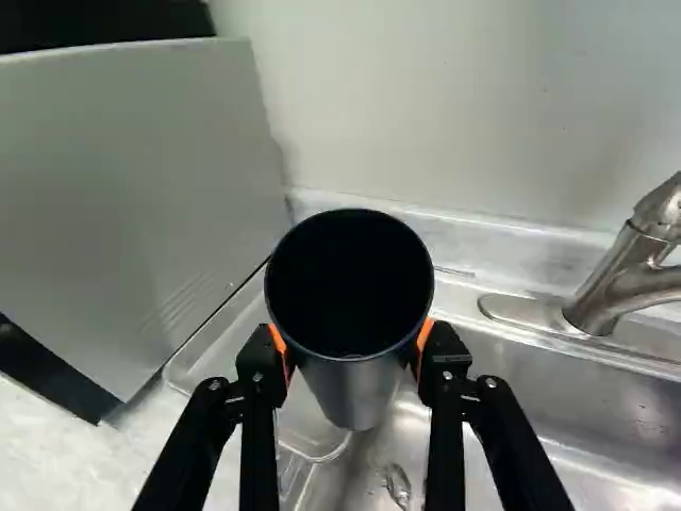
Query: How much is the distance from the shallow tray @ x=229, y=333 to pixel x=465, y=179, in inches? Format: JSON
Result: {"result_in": 16.2}
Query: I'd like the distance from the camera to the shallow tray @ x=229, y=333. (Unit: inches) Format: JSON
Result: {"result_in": 14.1}
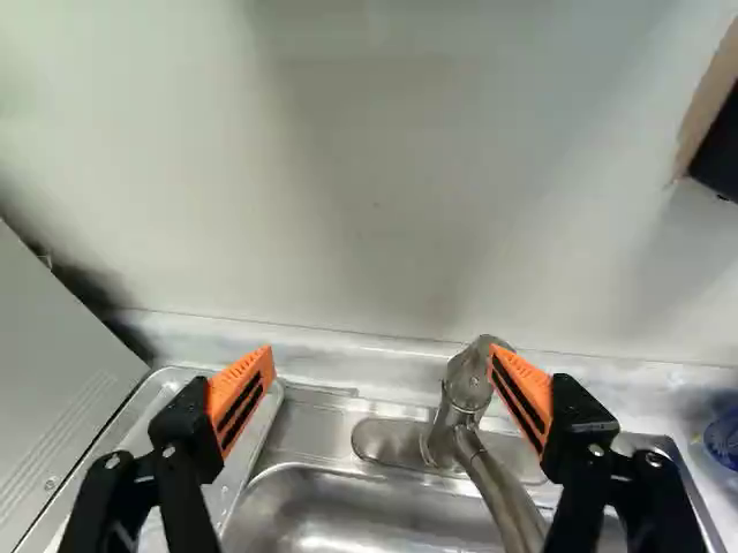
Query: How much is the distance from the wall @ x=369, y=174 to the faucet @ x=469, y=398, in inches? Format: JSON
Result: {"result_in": 8.5}
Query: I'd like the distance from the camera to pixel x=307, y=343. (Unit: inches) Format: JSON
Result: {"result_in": 15.6}
